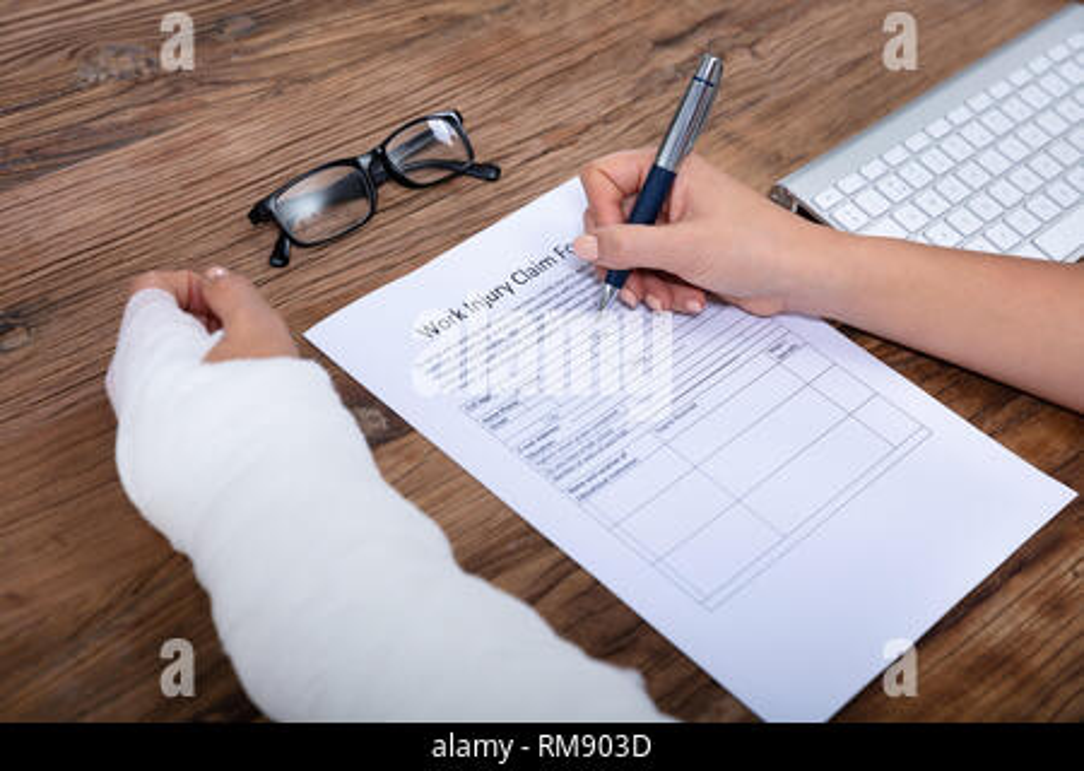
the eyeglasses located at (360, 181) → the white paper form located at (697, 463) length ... 8.8 inches
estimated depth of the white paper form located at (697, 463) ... 25.8 inches
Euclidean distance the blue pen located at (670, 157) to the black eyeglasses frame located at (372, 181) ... 6.0 inches
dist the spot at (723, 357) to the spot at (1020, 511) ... 5.7 inches
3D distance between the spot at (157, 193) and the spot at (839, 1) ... 15.6 inches
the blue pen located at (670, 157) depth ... 27.0 inches
